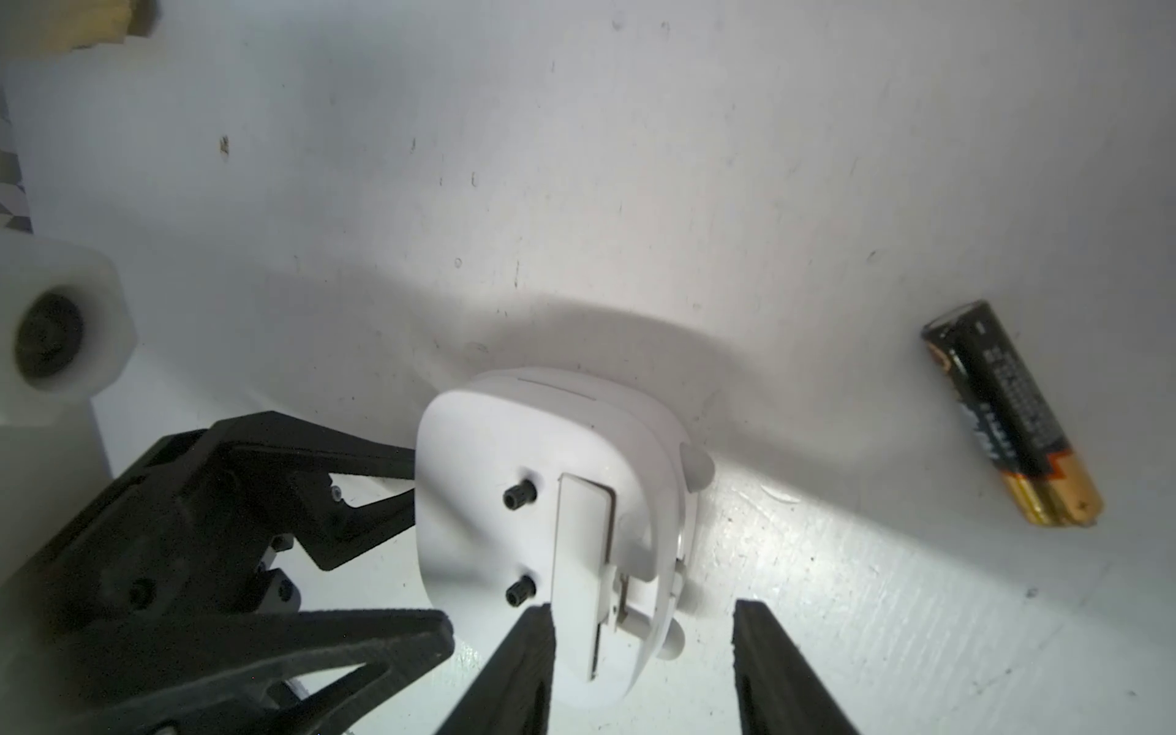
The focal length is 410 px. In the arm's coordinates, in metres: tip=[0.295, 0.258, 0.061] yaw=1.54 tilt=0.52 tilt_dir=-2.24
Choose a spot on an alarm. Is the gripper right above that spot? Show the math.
Alarm: at (546, 458)
Going straight down, the gripper lands at: (640, 579)
Error right in the picture ~ -0.027 m
Error up in the picture ~ 0.026 m
Picture right, in the arm's axes = (cos(yaw), sin(yaw)) = (cos(1.54), sin(1.54)) = (0.031, 1.000)
Picture up, in the arm's axes = (-sin(yaw), cos(yaw)) = (-1.000, 0.031)
Move = error right * picture right + error up * picture up = -0.027 * (0.031, 1.000) + 0.026 * (-1.000, 0.031) = (-0.027, -0.026) m
Target = tip + move = (0.295, 0.258) + (-0.027, -0.026) = (0.268, 0.232) m
Distance to move = sqrt((-0.027)**2 + (-0.026)**2) = 0.037 m
Lined up (within 0.02 m)? 0.037 >= 0.02, so no
